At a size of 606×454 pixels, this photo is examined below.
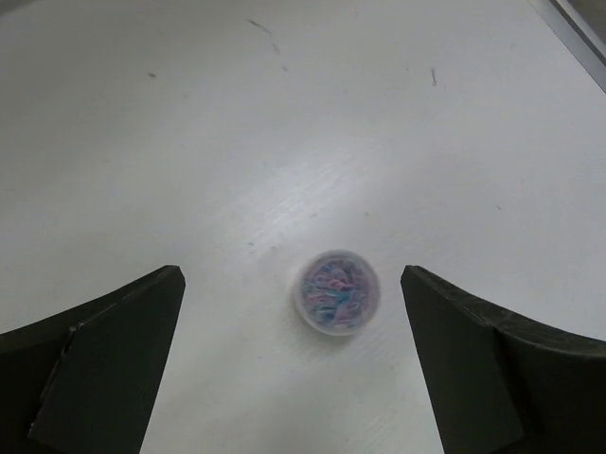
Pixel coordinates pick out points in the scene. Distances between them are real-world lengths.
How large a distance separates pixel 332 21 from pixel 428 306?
323mm

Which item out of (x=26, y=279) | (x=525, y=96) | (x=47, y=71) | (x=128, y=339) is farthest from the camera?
(x=525, y=96)

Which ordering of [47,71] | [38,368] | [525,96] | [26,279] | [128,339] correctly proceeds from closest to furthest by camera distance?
[38,368] < [128,339] < [26,279] < [47,71] < [525,96]

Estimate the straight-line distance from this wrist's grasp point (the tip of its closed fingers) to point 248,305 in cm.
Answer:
15.7

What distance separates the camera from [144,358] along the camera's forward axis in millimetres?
116

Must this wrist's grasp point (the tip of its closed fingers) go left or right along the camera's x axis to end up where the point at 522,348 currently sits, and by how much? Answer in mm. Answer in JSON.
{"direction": "right", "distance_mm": 47}

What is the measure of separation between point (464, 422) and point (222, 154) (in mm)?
273

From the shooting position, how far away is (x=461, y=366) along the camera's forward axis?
0.314ft

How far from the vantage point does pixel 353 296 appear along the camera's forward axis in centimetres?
26.1

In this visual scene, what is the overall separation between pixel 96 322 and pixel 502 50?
42.4 centimetres

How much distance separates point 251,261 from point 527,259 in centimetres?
24.5

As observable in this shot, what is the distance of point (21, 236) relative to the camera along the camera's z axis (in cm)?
28.6

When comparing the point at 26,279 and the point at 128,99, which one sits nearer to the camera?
the point at 26,279

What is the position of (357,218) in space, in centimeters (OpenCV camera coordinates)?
(4.4, -1.2, 31.8)

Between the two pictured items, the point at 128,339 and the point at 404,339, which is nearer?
the point at 128,339

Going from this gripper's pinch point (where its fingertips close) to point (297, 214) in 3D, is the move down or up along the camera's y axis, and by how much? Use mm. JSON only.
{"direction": "up", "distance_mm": 31}

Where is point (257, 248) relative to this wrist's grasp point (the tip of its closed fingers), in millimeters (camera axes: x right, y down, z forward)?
(-34, -3, 155)

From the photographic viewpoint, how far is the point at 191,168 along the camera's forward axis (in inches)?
12.21

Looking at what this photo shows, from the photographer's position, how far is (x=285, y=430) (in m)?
0.281

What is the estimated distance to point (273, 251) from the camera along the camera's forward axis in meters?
0.305

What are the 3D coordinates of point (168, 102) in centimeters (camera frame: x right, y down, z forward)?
(-11.9, -11.2, 31.8)

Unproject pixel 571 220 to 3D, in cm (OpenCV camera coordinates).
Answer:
(24.7, -1.1, 34.1)

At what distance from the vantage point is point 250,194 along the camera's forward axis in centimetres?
31.2

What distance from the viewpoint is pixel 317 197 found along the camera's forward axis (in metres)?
0.317

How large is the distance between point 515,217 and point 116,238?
13.56 inches

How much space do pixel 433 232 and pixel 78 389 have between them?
0.293m
